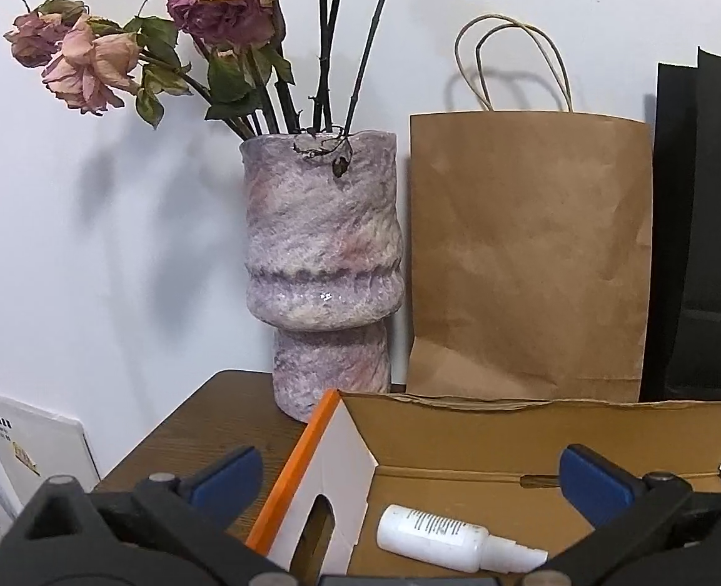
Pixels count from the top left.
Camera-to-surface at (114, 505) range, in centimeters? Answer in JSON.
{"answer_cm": 8.4}
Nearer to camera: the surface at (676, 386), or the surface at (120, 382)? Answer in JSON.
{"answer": "surface at (676, 386)"}
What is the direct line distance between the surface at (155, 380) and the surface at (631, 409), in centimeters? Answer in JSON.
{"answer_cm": 56.7}
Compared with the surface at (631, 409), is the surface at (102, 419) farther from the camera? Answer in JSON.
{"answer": true}
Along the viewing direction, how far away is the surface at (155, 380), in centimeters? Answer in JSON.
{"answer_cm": 59.1}
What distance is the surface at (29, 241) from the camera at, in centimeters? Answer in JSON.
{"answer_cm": 59.6}
